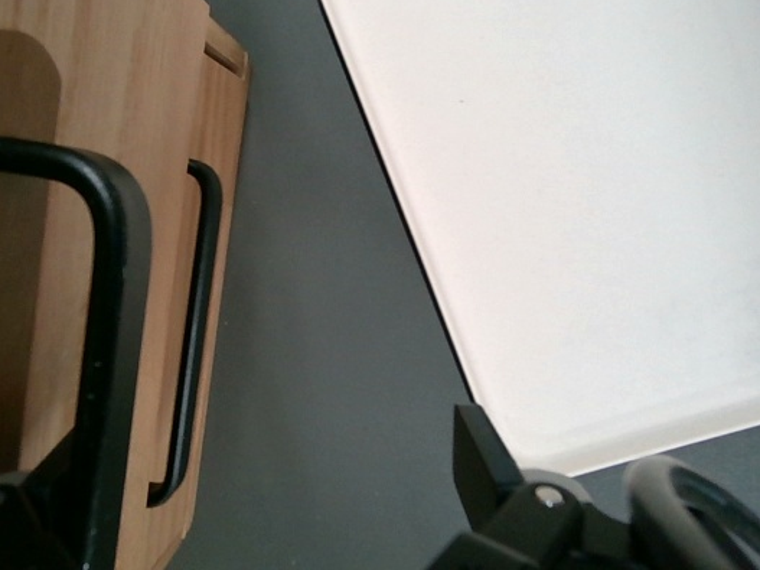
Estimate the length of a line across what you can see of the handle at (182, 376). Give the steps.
True size ≈ 15.7 cm
Opposite edges: (167, 499), (208, 167)
Size in the image = √((208 − 167)² + (499 − 167)²) = 335 px
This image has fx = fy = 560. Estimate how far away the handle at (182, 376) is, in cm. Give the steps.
Distance = focal length × true size / size in the image = 560 × 15.7 / 335 = 26.2 cm
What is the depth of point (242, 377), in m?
0.392
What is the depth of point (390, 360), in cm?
37.3
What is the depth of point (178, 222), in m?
0.224
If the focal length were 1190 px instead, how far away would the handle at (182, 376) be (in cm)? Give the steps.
Distance = focal length × true size / size in the image = 1190 × 15.7 / 335 = 55.8 cm
